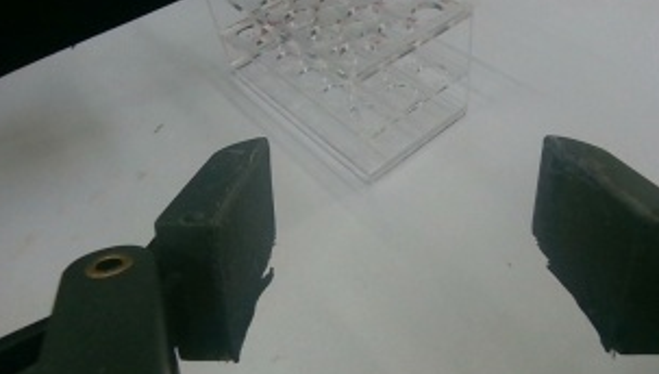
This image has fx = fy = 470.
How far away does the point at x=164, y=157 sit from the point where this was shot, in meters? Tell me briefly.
0.300 m.
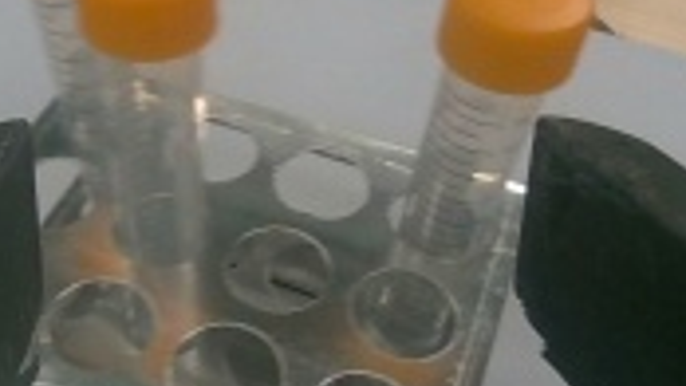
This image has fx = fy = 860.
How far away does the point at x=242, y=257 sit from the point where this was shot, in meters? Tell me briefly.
0.157 m.
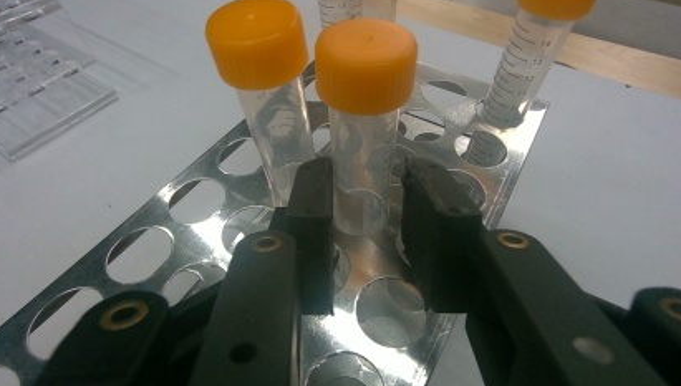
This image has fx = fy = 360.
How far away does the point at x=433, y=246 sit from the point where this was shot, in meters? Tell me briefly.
0.077 m.
